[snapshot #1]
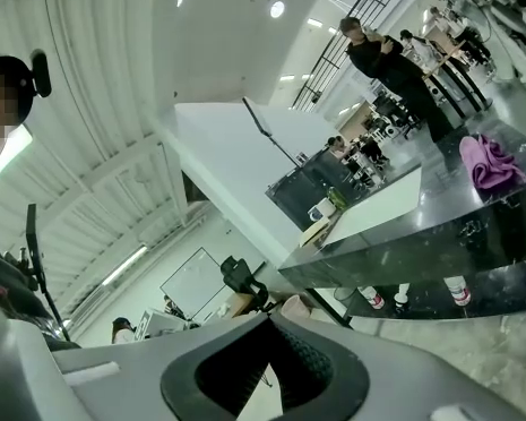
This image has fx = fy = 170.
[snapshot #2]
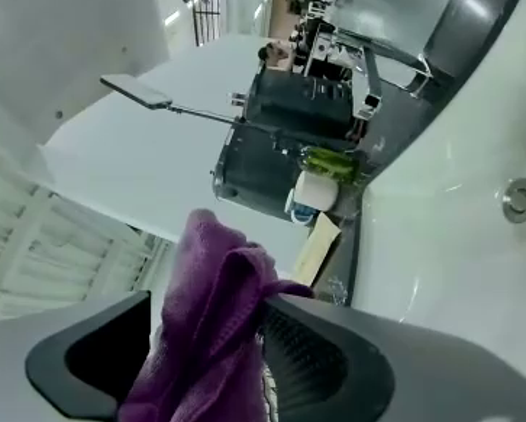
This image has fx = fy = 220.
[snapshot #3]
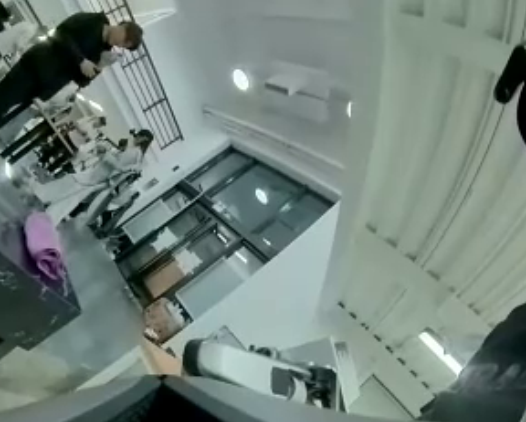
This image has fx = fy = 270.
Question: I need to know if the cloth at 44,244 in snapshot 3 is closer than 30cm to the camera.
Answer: no

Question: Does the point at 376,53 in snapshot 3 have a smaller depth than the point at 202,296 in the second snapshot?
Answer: no

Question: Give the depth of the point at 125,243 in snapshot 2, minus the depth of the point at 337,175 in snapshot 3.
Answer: -297cm

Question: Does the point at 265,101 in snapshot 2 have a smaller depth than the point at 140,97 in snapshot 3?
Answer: yes

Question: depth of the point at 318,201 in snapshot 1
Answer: 179cm

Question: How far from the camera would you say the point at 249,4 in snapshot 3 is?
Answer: 505cm

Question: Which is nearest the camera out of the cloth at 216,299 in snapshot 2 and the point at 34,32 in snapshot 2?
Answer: the cloth at 216,299 in snapshot 2

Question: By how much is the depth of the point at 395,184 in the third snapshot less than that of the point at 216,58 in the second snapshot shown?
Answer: 53cm

